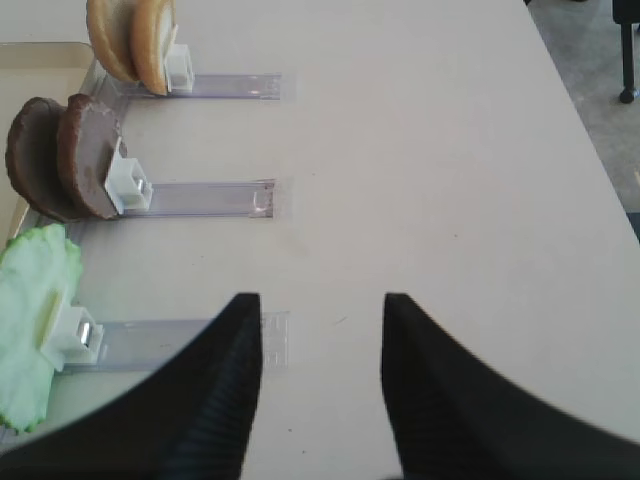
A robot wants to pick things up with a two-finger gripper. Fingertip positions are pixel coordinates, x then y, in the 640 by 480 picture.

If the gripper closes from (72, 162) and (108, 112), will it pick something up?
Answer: No

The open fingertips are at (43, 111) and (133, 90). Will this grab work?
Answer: No

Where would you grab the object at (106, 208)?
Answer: [[37, 159], [130, 149]]

